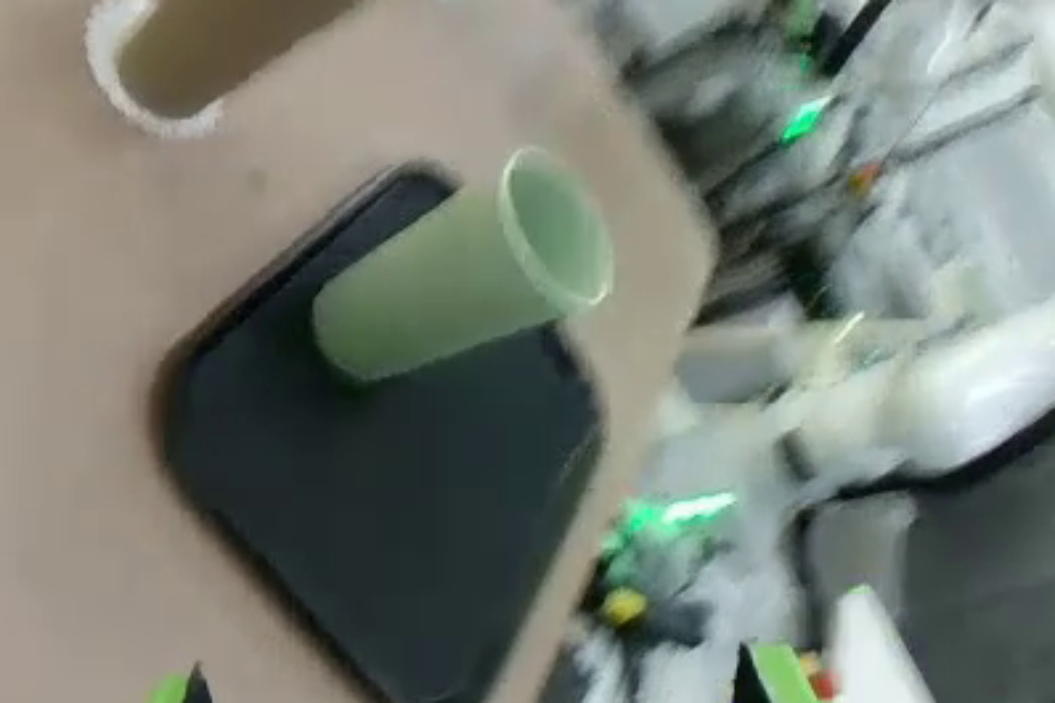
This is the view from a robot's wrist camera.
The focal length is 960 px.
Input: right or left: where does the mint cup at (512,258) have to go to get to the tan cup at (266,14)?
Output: left
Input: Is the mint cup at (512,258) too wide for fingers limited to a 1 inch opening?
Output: yes
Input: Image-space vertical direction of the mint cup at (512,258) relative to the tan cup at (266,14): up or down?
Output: down
